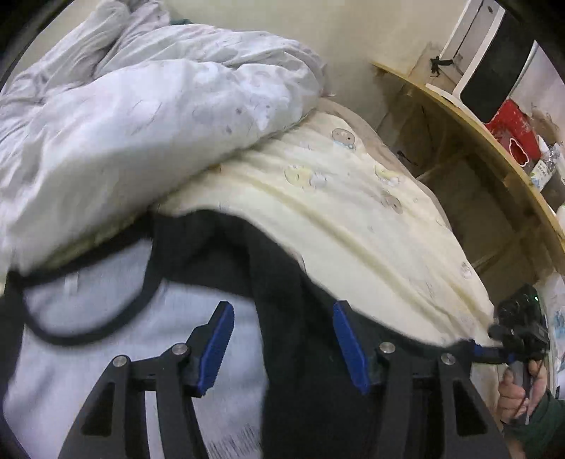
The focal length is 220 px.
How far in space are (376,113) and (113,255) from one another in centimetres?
92.4

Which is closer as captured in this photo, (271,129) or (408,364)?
(408,364)

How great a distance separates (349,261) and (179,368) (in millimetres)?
174

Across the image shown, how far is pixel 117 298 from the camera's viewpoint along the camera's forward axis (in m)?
0.123

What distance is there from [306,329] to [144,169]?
6.69 inches

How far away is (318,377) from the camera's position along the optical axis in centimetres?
13.1

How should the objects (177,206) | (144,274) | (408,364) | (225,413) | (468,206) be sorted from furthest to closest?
(468,206) > (177,206) > (144,274) > (225,413) > (408,364)

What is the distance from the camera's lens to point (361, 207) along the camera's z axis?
25.1 centimetres

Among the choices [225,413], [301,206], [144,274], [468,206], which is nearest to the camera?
[225,413]

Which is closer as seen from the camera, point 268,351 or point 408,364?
point 408,364

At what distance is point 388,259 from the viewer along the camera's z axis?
21.7 cm

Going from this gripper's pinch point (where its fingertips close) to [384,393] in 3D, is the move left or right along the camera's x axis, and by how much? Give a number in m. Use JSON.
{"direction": "right", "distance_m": 0.032}

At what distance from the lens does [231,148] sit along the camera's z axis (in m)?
0.207

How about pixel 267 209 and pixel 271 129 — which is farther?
pixel 271 129

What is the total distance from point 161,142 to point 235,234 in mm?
96

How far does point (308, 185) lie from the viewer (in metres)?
0.244

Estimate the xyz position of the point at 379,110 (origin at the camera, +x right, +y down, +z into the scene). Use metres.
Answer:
(0.384, -0.527, 0.687)

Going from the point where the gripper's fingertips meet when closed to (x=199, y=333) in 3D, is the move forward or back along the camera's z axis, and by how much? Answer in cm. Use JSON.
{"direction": "back", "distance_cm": 4.9}

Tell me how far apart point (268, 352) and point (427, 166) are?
3.381 feet

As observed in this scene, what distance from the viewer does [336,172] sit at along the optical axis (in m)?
0.280

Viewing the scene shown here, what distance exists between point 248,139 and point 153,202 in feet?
0.400

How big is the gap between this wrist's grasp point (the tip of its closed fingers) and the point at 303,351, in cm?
4.3

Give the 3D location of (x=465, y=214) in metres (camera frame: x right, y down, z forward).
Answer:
(0.815, -0.129, 0.714)

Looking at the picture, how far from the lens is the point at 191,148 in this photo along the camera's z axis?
16.3 cm

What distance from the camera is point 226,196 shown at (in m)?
0.201

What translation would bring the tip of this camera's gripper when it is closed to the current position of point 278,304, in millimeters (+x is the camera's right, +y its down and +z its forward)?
(-2, 9, 21)

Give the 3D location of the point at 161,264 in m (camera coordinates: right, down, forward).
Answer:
(-0.091, 0.016, 0.146)
